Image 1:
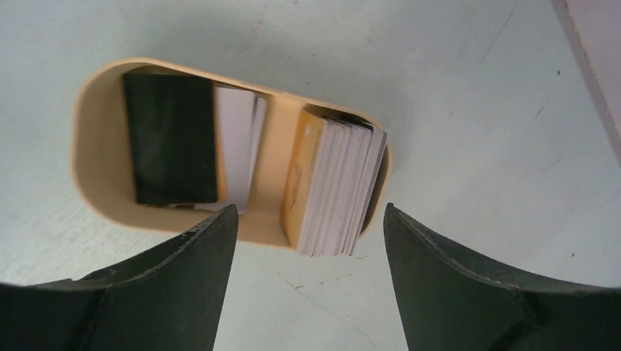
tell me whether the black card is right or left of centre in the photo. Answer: Left.
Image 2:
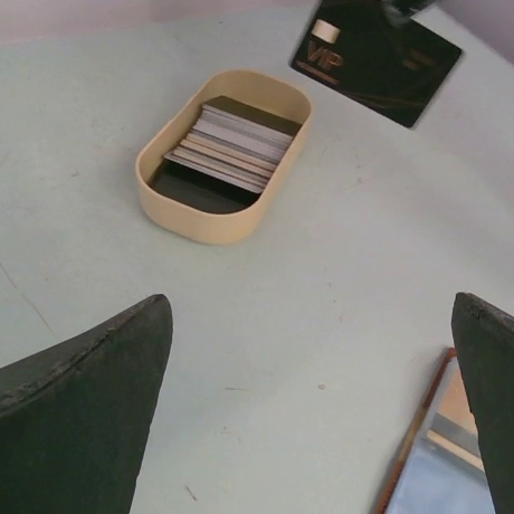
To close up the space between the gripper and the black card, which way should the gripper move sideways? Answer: Right.
